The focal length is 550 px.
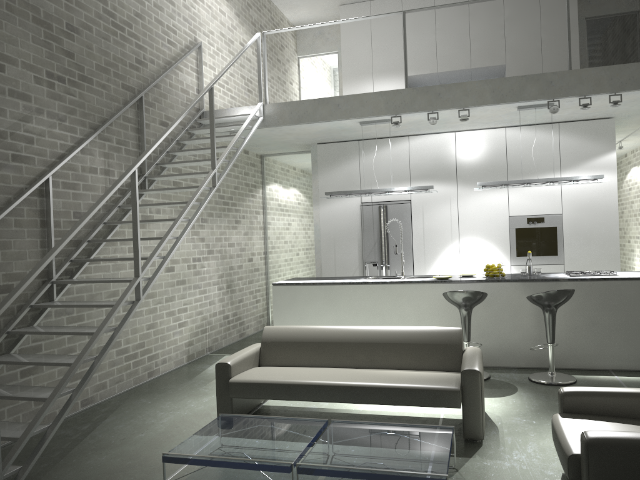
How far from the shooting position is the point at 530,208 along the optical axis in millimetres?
7798

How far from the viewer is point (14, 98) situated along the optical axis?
14.8 ft

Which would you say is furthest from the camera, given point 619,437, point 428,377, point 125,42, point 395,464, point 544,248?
point 544,248

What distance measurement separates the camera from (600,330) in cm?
584

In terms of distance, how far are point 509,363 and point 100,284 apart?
14.4 feet

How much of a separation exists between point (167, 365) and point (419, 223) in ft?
13.4

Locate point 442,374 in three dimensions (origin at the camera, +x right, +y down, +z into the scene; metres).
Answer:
(0.96, 1.06, 4.37)

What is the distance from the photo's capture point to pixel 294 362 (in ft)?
16.2

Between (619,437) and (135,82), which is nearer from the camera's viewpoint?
(619,437)

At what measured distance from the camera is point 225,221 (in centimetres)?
816

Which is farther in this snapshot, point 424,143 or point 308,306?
point 424,143

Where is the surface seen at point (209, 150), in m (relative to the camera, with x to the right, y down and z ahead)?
(-1.29, -1.05, 6.49)

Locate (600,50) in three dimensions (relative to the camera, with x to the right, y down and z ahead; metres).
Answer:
(5.19, -3.50, 10.23)

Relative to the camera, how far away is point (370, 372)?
449 cm

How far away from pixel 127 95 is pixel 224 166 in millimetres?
2380

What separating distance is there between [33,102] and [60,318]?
188 cm

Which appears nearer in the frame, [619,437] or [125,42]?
[619,437]

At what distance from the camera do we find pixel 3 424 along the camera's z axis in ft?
12.0

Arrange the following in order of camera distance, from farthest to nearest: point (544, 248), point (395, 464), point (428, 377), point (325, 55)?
1. point (325, 55)
2. point (544, 248)
3. point (428, 377)
4. point (395, 464)

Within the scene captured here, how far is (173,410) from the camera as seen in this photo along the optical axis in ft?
16.5

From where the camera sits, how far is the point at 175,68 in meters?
6.97

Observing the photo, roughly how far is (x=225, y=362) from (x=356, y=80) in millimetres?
7487

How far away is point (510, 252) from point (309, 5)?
617 centimetres
